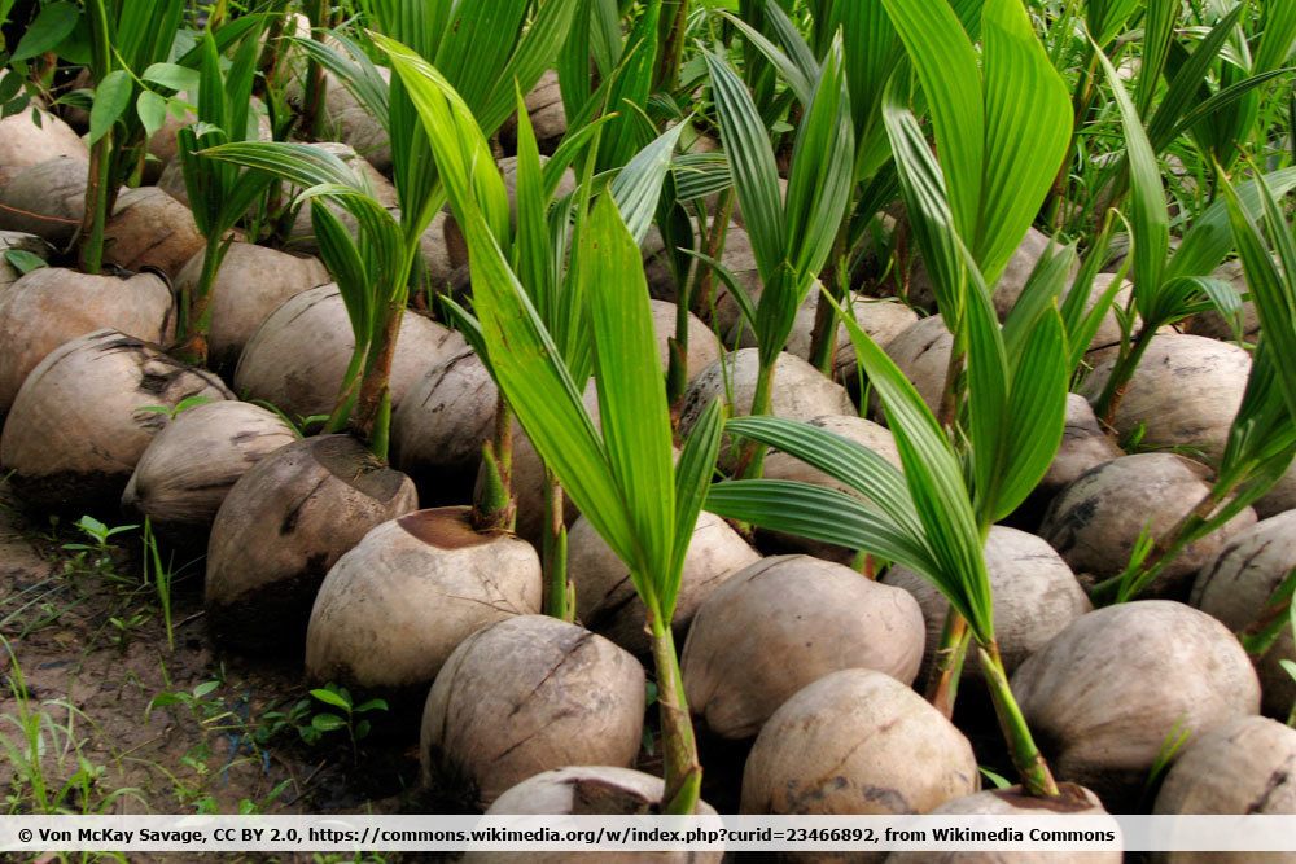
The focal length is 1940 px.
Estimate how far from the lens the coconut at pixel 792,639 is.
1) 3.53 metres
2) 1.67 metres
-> 2)
